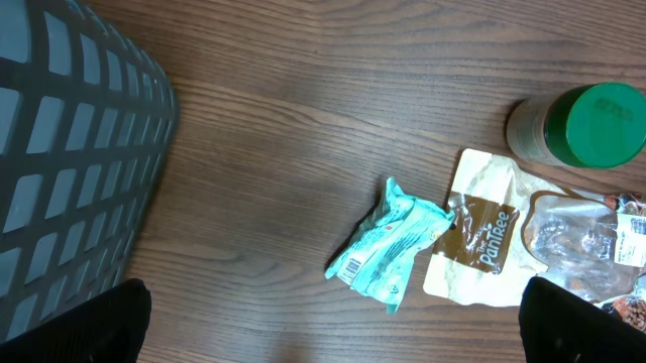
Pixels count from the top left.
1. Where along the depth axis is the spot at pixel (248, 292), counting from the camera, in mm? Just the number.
348
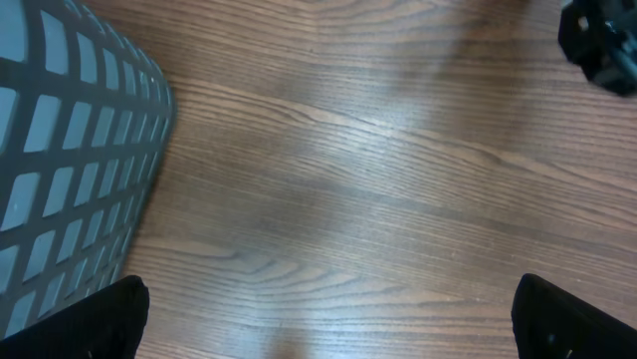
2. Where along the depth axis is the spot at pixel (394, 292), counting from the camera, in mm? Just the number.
349
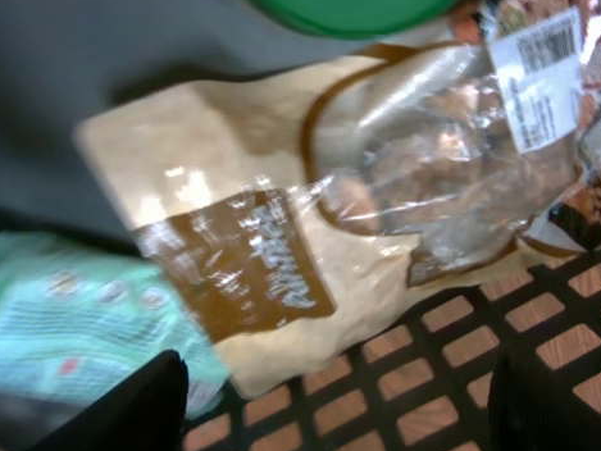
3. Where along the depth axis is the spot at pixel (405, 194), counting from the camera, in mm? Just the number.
185
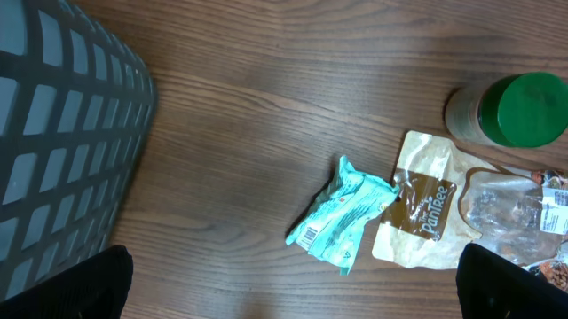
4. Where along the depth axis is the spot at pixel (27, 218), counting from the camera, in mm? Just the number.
158
